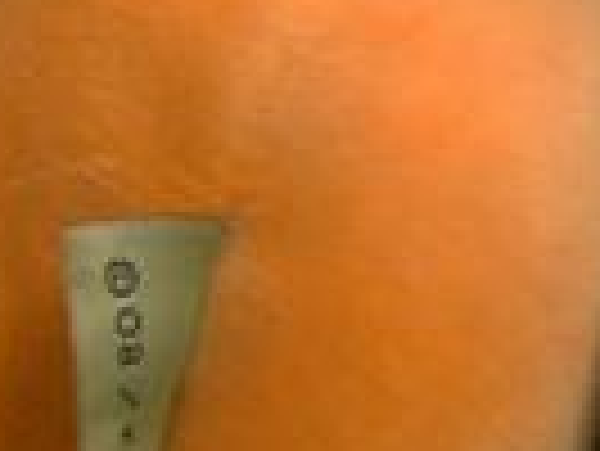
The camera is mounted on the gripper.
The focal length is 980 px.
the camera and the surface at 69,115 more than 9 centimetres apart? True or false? false
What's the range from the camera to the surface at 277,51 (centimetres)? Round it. The camera is 7 centimetres from the surface at 277,51.
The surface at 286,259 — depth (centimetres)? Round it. Estimated at 7 centimetres.
